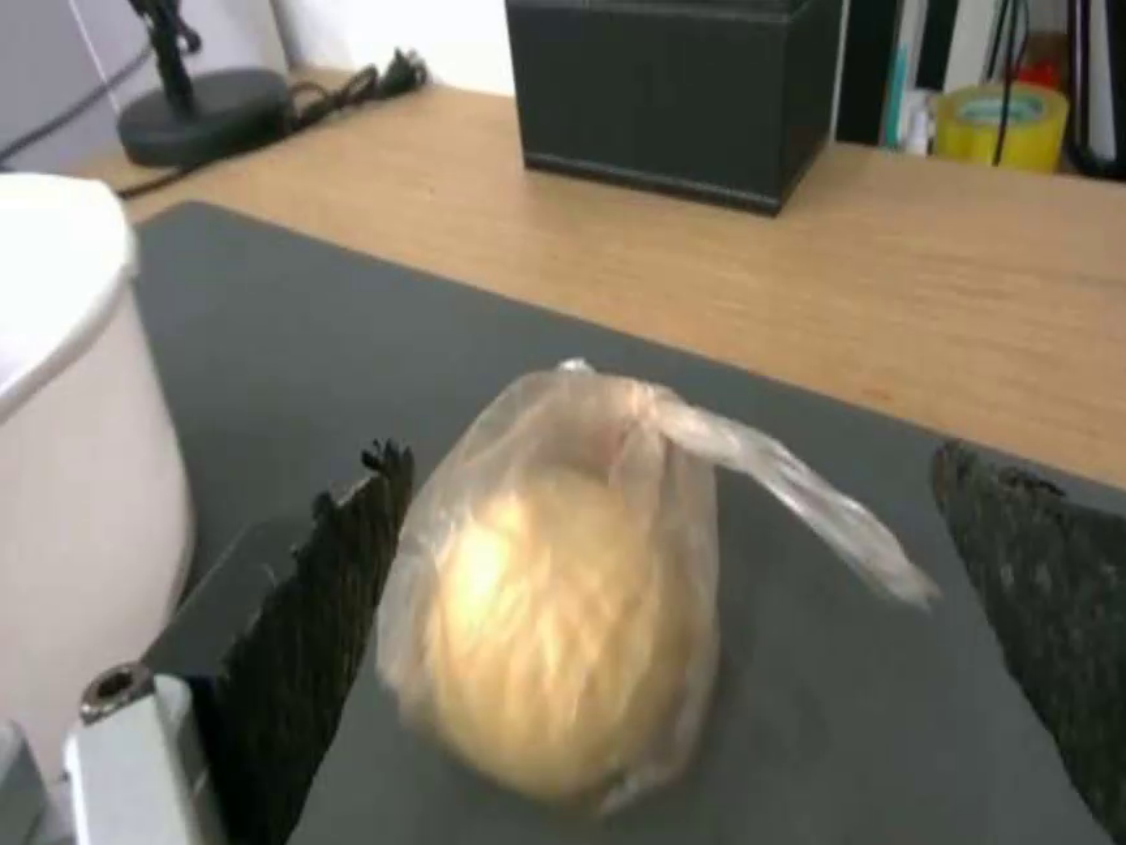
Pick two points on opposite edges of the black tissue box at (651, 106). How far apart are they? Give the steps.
Physical span ≈ 21.9 cm
Endpoints: (518, 106), (830, 106)
Span in pixels = 830 - 518 = 312 px
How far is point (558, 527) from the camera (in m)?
0.17
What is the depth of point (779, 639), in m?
0.21
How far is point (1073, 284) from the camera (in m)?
0.32
